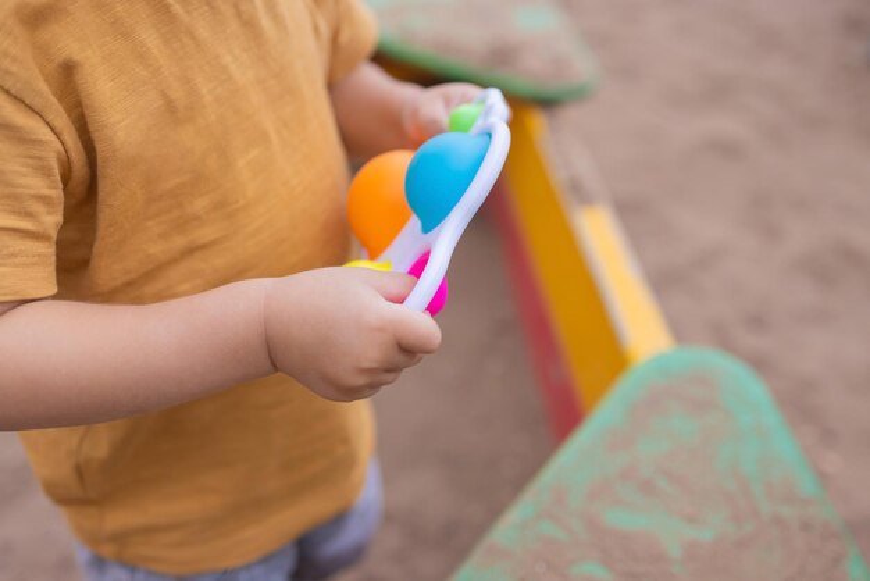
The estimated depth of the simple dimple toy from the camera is 60cm.
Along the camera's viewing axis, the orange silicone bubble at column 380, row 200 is 66cm out.
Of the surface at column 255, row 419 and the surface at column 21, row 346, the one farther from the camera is the surface at column 255, row 419.
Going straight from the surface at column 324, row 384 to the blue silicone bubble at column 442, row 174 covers 11cm.
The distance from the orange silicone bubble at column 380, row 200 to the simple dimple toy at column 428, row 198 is 6cm.
